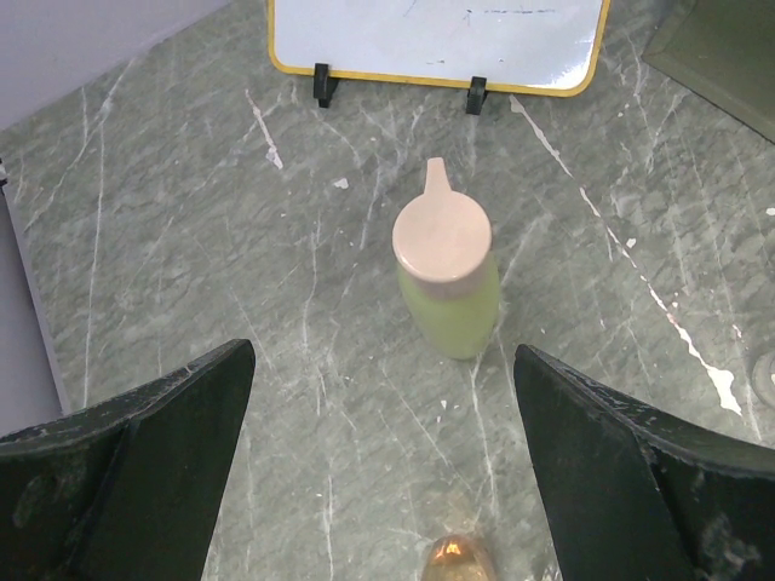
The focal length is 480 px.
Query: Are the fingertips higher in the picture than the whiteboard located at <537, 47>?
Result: No.
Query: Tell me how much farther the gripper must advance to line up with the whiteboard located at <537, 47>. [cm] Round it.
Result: I'd say 34 cm.
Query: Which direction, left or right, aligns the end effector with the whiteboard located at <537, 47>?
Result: My answer: right.
